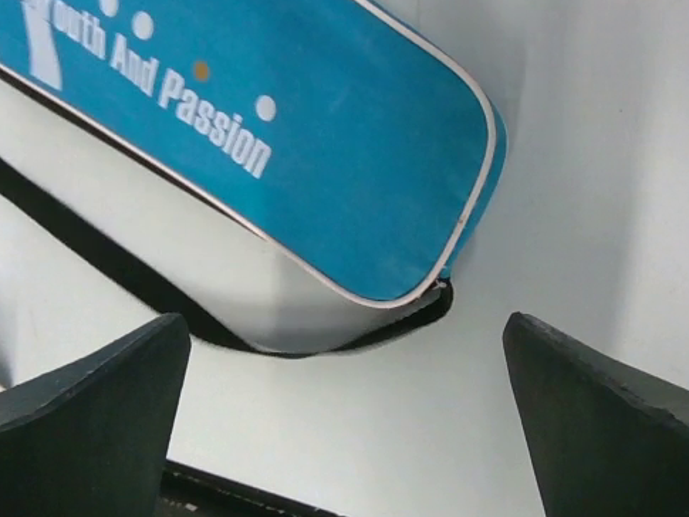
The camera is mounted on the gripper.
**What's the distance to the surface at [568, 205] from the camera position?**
Its depth is about 21.5 centimeters.

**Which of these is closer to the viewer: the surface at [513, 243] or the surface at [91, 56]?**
The surface at [513, 243] is nearer the lens.

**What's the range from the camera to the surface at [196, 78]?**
It's 24.8 centimeters away.

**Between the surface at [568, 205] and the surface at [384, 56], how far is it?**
They're about 9.2 centimeters apart.

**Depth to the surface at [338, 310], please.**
That's 26.0 centimeters.

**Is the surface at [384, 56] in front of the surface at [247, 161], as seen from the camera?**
yes

